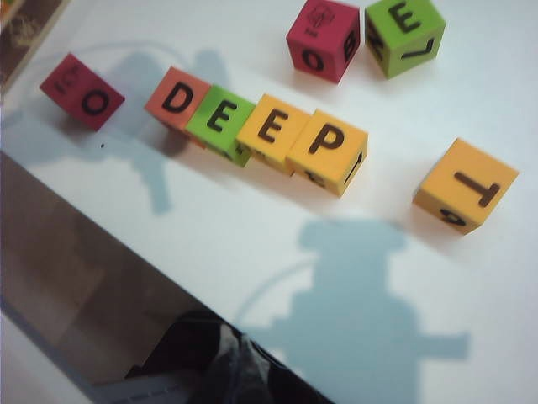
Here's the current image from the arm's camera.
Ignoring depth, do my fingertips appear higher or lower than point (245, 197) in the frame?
Lower
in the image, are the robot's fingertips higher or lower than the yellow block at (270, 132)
Lower
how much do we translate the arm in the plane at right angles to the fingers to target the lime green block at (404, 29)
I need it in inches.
4.5 inches to the right, then 1.4 inches up
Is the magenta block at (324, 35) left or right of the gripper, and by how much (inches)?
1.9 inches to the right
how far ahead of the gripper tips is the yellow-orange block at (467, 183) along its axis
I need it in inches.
~7.5 inches
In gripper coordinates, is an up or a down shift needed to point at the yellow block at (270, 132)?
Down
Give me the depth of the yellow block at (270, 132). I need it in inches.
~13.1 inches
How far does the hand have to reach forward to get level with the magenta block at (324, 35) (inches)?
~12.2 inches
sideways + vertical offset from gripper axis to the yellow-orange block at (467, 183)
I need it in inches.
5.9 inches to the right, then 2.2 inches down
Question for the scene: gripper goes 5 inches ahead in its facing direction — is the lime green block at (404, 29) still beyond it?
Yes
